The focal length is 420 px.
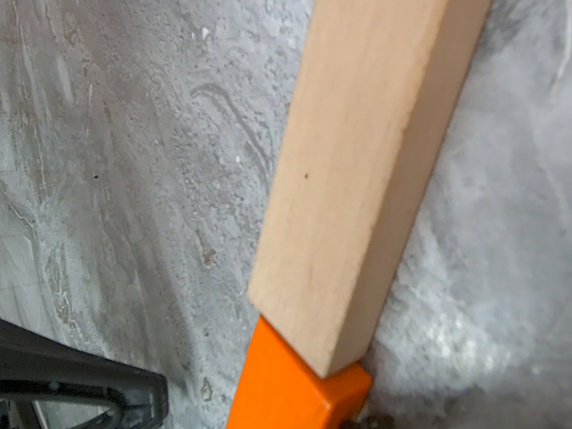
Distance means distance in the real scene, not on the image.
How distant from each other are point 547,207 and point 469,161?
0.052 ft

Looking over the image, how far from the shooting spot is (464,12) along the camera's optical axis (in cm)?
6.2

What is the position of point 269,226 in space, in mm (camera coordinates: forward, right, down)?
(93, -3, 2)

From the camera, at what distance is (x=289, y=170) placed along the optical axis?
0.087 m

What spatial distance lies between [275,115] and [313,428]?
7.3cm

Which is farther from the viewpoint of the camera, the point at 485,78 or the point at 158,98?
the point at 158,98

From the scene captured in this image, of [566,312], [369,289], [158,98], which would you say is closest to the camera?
[566,312]

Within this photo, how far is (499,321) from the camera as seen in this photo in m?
0.070

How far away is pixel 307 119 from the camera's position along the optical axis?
8.1 cm

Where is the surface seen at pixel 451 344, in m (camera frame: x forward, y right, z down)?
(0.077, 0.033, 0.024)

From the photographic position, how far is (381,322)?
3.59 inches

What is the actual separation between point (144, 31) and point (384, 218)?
13.8cm

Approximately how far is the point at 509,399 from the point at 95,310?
0.718 feet

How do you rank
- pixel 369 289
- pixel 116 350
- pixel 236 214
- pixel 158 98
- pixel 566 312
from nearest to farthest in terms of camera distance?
pixel 566 312
pixel 369 289
pixel 236 214
pixel 158 98
pixel 116 350

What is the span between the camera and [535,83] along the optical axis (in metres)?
0.062

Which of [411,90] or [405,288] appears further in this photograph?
[405,288]

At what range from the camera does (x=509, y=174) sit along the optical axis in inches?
2.60

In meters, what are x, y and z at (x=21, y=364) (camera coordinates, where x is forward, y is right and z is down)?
(0.141, -0.076, 0.042)

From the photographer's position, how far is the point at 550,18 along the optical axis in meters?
0.059

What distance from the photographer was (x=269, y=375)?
0.322 ft

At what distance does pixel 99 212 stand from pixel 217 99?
0.116m

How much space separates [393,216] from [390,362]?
3.4 centimetres
